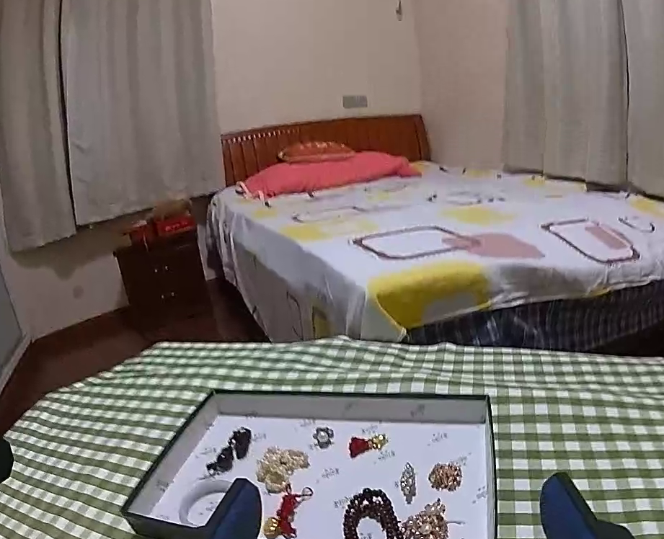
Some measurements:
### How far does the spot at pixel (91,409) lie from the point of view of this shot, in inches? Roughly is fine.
The spot at pixel (91,409) appears at a camera distance of 23 in.

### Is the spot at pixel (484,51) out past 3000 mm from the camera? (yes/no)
No

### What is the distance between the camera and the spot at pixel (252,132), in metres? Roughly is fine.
The spot at pixel (252,132) lies at roughly 2.60 m from the camera.

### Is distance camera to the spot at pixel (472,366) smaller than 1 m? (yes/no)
Yes

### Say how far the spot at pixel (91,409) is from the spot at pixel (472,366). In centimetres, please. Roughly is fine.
The distance of the spot at pixel (91,409) from the spot at pixel (472,366) is about 58 cm.

